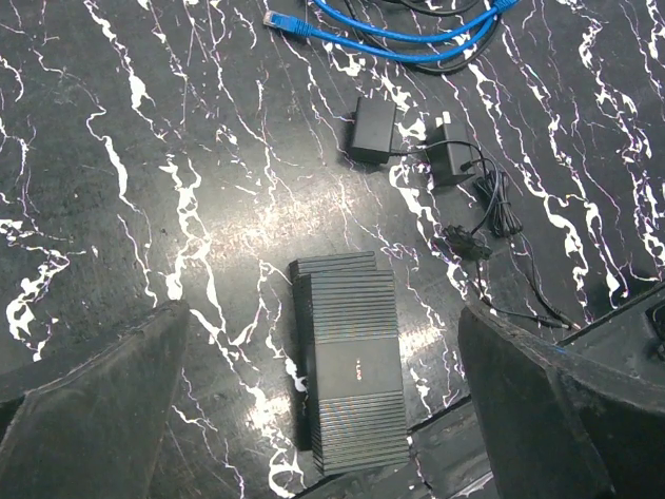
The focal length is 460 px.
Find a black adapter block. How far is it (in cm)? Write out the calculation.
Pixel: (369, 148)
Endpoints: (366, 163), (379, 100)
Span in the image = √((379 - 366)² + (163 - 100)²) = 64 px
Physical span ≈ 5.5 cm
Depth = focal length × physical span / span in the image = 460 × 5.5 / 64 = 39.5 cm
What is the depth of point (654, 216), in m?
0.501
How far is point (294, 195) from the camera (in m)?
0.389
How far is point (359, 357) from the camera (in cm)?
32.7
